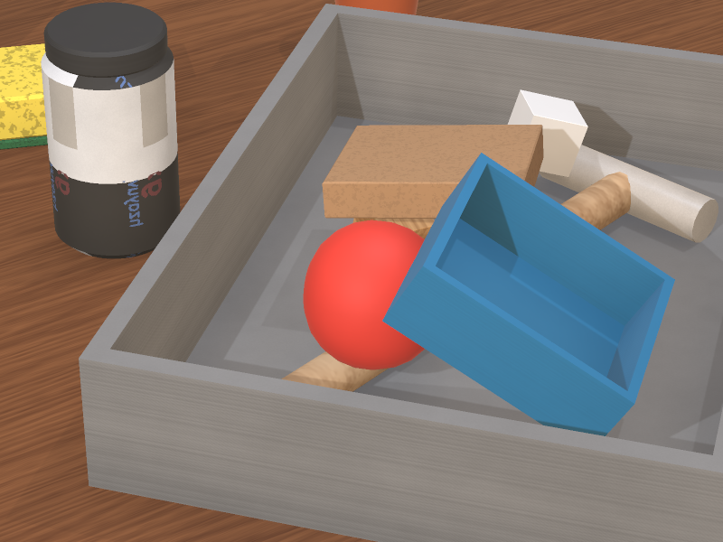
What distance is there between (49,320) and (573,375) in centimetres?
31.6

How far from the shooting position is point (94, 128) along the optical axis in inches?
41.73

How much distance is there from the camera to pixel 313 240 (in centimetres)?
112.5

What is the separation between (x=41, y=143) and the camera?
47.99 inches

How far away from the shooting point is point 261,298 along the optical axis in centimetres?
107.4

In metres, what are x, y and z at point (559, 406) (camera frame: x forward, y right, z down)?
(0.899, 0.091, 0.062)

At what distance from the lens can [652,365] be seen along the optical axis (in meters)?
1.03

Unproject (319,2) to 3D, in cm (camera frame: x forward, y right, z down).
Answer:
(140.3, -3.0, -19.2)

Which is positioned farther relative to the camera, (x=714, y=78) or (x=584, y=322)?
(x=714, y=78)

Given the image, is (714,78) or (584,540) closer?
(584,540)

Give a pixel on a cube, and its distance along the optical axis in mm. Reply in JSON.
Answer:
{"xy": [555, 127], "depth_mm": 1123}

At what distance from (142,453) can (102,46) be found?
243mm

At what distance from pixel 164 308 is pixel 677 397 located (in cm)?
26.4

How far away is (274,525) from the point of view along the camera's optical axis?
918mm

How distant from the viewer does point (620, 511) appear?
86.2cm

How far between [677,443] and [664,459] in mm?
130

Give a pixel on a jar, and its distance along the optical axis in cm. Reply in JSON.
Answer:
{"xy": [111, 128], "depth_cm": 106.0}

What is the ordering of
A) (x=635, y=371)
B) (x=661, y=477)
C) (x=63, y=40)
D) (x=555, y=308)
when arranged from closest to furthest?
(x=661, y=477)
(x=635, y=371)
(x=555, y=308)
(x=63, y=40)

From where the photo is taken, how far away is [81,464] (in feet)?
3.13
